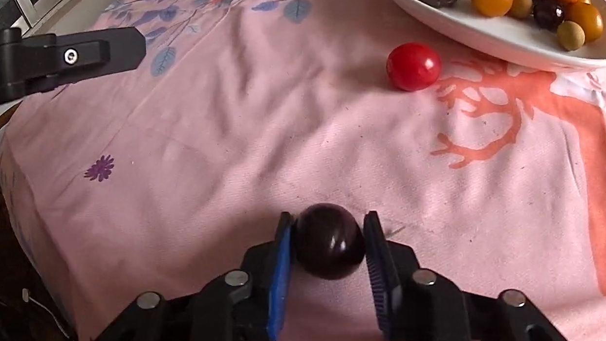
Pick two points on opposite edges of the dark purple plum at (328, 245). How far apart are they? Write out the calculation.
Actual size ~ 3.0 cm
Opposite edges: (328, 203), (328, 280)
Size in pixels = 280 - 203 = 77 px
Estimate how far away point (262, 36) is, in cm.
22.7
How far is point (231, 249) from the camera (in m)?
0.126
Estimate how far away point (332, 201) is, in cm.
13.8
